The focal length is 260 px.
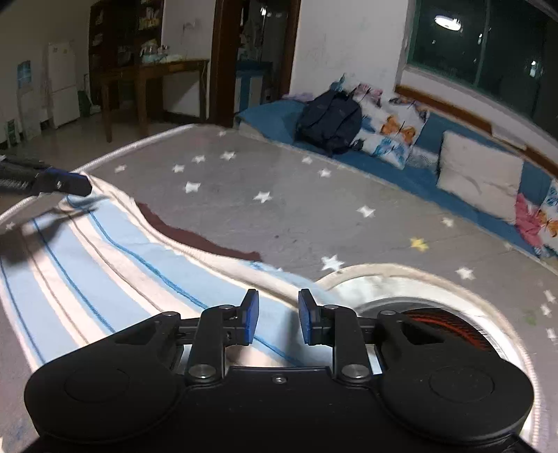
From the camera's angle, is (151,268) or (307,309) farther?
(151,268)

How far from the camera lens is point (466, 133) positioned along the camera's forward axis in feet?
4.073

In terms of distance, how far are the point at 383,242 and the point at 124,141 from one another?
2.688m

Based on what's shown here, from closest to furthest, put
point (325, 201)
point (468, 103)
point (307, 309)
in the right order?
point (307, 309), point (325, 201), point (468, 103)

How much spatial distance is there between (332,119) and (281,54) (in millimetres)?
2773

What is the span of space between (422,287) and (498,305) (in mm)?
120

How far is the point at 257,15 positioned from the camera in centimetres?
281.9

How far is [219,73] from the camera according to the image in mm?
2091

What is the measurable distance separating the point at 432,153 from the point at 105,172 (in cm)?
167.1

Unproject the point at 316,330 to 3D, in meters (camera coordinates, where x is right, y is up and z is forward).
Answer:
(0.014, -0.037, 0.093)

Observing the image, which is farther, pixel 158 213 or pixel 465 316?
pixel 158 213

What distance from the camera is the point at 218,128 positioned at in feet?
1.804

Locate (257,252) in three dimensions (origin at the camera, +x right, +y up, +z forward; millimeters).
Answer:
(-22, -19, 256)

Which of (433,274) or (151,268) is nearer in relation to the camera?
(151,268)

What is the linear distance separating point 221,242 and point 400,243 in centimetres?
20.8

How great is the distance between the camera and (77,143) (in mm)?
2176

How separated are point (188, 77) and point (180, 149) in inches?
93.38

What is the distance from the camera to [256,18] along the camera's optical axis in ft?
9.350

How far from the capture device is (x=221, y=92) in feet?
7.349

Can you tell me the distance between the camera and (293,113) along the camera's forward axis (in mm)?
1306

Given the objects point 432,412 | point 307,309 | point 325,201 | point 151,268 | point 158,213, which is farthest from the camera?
point 325,201

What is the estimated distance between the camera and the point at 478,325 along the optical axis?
0.206 m

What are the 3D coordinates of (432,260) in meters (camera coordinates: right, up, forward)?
(0.186, -0.034, 0.277)
